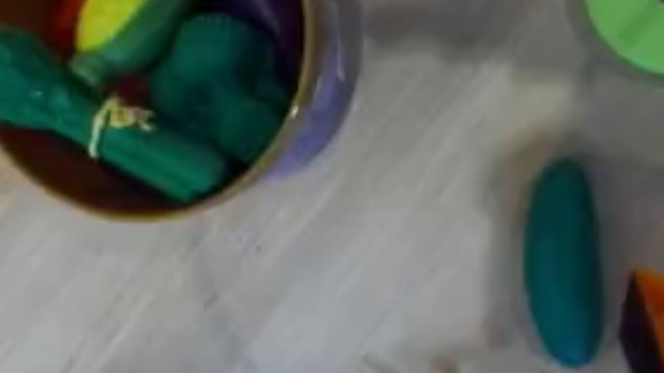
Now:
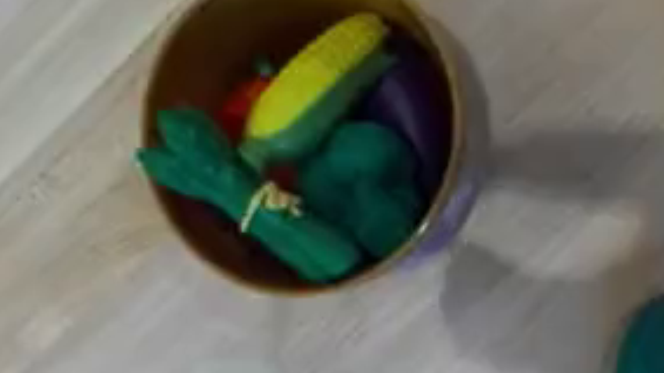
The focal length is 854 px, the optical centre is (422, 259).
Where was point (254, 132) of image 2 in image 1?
[84, 44]
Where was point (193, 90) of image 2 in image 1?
[5, 4]
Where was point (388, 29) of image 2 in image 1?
out of view
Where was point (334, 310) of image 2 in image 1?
[223, 225]
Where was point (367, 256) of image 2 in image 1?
[234, 164]
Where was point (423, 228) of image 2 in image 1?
[289, 124]
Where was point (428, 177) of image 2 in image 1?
[290, 66]
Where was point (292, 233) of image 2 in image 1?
[147, 151]
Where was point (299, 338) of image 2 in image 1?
[194, 261]
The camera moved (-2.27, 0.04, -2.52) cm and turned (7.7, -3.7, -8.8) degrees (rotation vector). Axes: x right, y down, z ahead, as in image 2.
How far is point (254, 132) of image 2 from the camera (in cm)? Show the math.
Match in image 1: (84, 44)
Lens distortion: small
Without the rotation = (84, 44) rotated by (-7.7, 3.7, 8.8) degrees = (181, 123)
Disparity in x = 181 - 254 = -73 px
Pixels from centre = 181 - 422 = -241 px
Depth = (focal length · move right - pixels from centre · move ahead) / disparity = (854 · (-2.27) - (-241) · (-2.52)) / (-73) = (-1938.58 - 607.32) / (-73) = -2545.9 / (-73) = 34.9 cm
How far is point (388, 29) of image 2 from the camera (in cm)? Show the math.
Match in image 1: out of view, so can't triangulate
Estimated depth ≈ 38.3 cm
